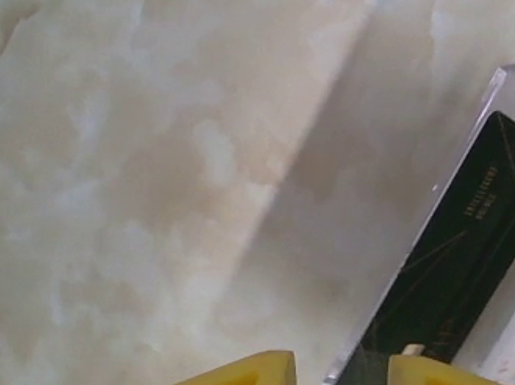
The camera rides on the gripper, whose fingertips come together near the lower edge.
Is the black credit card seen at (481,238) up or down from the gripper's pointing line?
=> Down.
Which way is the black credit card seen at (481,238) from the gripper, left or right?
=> Right.
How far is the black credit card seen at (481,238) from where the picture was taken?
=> Around 7.0 inches.
